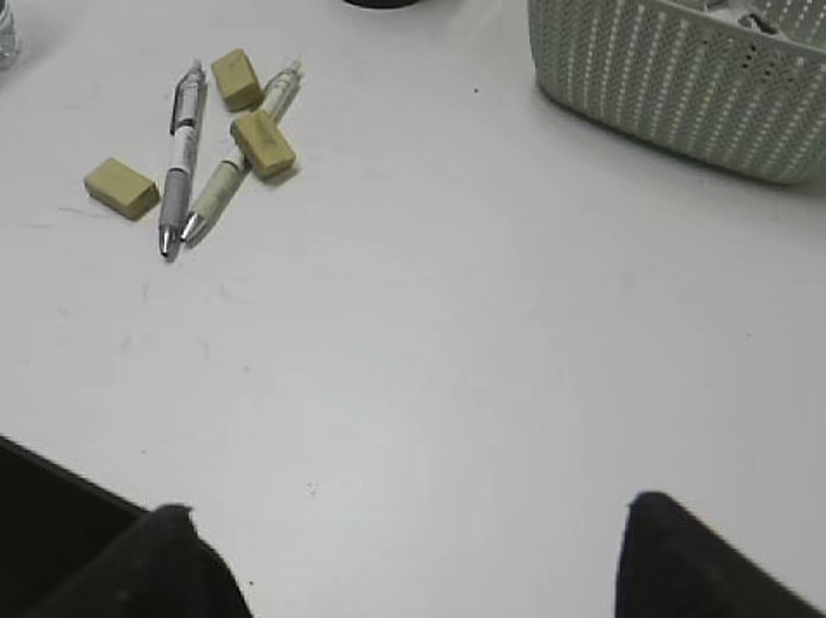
How far do I need to slide sideways to line up with the pens at [186, 156]?
Left: 4.6 in.
How far into the scene is the pens at [186, 156], counting from the camera?
Approx. 18.1 in.
